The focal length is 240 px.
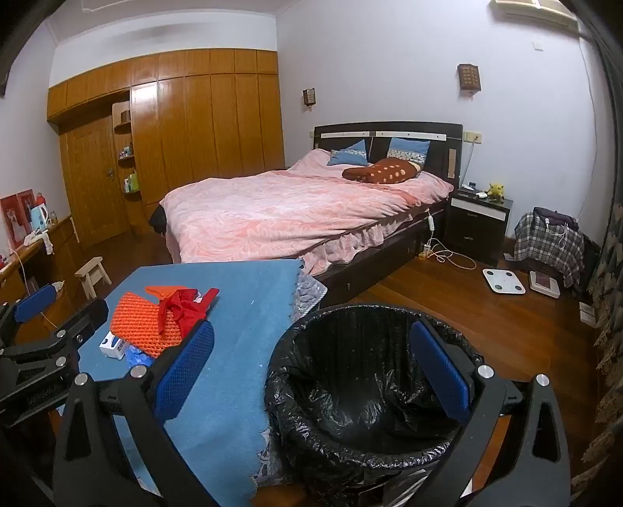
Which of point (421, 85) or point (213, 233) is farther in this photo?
point (421, 85)

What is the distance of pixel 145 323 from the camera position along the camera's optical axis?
1.103 feet

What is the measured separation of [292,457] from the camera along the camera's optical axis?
0.729 ft

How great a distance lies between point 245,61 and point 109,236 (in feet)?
11.080

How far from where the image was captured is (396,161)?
178.9cm

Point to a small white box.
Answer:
[115,345]

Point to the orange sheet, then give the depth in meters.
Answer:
[143,315], 0.344 meters

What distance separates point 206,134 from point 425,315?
11.227 ft

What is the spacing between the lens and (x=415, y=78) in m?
1.647

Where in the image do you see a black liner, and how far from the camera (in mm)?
[350, 390], 439 mm

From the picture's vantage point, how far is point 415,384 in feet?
1.252

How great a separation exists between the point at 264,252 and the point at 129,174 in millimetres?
3037

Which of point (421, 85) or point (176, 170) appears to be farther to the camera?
point (176, 170)

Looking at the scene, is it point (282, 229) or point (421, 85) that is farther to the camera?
point (421, 85)

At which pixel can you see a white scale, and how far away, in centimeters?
(504, 280), 123.7 centimeters

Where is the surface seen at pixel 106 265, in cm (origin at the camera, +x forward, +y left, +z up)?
(191.6, 228.4, -9.9)

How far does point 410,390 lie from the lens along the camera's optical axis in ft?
1.247

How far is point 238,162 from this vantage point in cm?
324.7

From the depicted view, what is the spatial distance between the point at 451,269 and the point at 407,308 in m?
1.290

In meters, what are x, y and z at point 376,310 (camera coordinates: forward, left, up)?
(0.457, -0.127, -0.108)

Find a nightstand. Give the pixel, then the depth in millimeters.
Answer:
(476, 226), 1453 millimeters

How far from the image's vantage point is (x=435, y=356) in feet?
0.291
